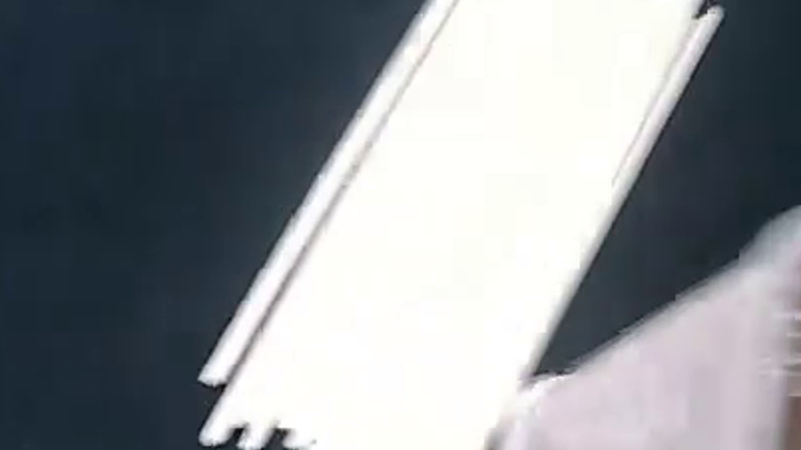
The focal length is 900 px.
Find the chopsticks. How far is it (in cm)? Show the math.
Position in the image: (463, 225)
Edge pixels: (343, 136), (587, 267)
Size in the image = √((587 - 343)² + (267 - 136)²) = 277 px
True size ≈ 8.8 cm
Distance from the camera = focal length × true size / size in the image = 900 × 8.8 / 277 = 28.6 cm
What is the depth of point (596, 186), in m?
0.29
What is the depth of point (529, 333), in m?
0.28
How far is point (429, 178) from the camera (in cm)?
29.2
